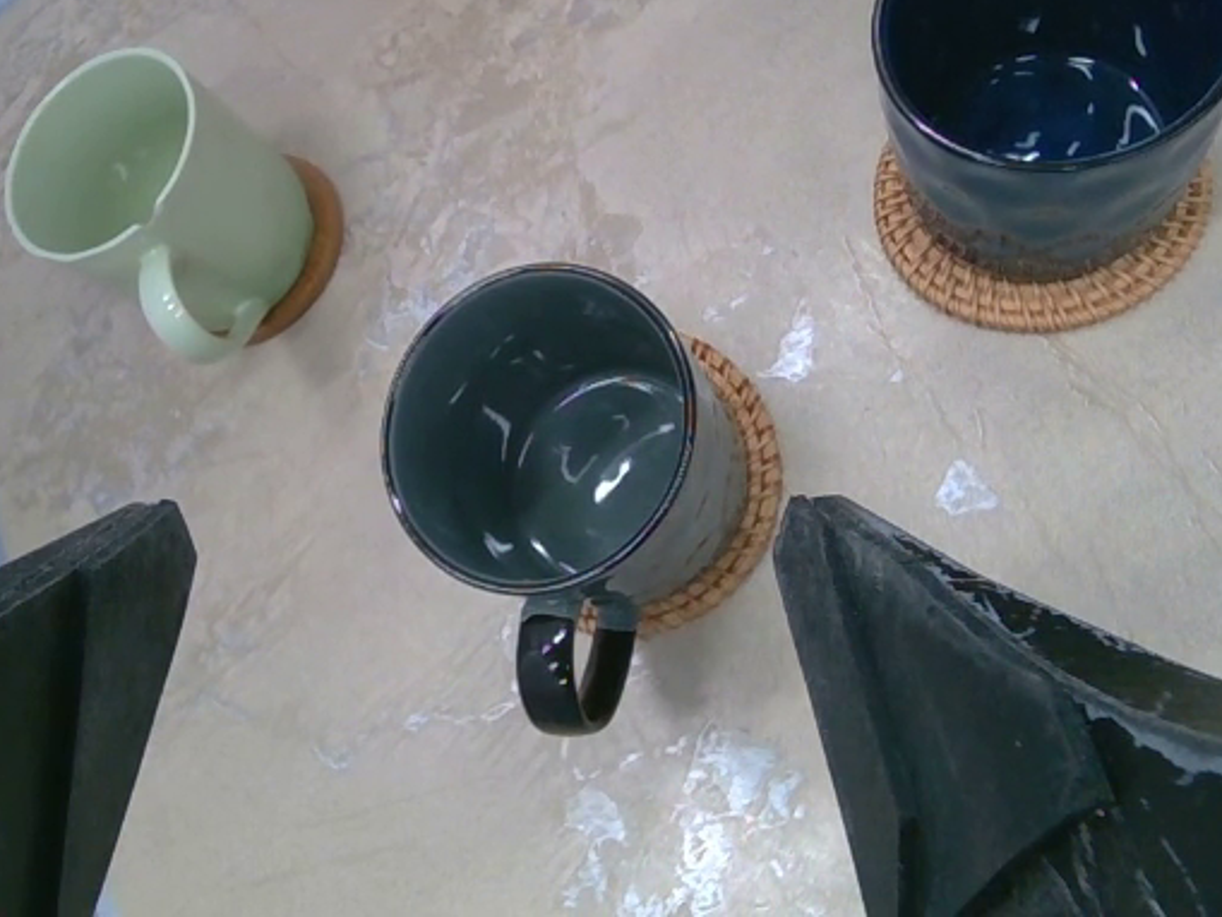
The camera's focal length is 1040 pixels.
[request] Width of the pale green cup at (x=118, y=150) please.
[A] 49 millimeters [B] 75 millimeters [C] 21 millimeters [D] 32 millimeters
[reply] B
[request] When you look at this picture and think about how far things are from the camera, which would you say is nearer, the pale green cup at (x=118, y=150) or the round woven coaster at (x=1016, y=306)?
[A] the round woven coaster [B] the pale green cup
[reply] A
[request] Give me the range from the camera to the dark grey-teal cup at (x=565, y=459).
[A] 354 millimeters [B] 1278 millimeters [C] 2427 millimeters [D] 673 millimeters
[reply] A
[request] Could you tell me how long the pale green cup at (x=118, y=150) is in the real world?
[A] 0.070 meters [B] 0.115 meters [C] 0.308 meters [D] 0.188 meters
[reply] B
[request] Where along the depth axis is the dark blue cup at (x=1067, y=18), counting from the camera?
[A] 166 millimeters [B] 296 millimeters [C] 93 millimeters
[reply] B
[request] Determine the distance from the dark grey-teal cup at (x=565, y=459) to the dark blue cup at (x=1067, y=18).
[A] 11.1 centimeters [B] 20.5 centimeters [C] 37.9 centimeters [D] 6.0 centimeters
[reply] B
